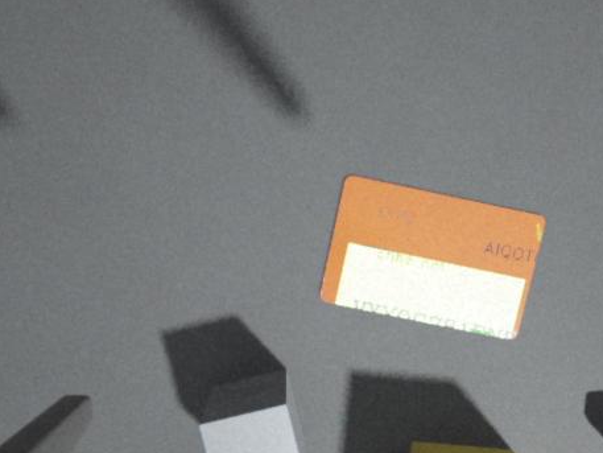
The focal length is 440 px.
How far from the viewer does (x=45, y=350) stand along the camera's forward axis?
18.7 cm

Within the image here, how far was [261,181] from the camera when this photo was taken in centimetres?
18.4

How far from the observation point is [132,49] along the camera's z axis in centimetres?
17.8

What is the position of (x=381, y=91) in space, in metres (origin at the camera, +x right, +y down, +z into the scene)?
(0.033, -0.055, 0.183)

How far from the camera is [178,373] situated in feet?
0.621

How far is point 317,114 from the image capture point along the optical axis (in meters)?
0.183

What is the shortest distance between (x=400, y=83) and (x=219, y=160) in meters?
0.081

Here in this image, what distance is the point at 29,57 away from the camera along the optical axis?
17.7 cm

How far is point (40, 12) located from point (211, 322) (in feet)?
0.472

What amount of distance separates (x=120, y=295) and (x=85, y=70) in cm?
9.3

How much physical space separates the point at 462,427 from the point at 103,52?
0.219m

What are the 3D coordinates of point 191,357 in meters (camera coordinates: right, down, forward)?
(-0.047, 0.056, 0.189)

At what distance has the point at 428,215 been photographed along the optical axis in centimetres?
18.6

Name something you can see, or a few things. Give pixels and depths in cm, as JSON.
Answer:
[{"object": "block", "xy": [253, 429], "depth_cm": 15.9}, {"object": "card", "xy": [432, 258], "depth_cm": 18.8}]

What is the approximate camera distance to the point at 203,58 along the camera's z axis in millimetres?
179
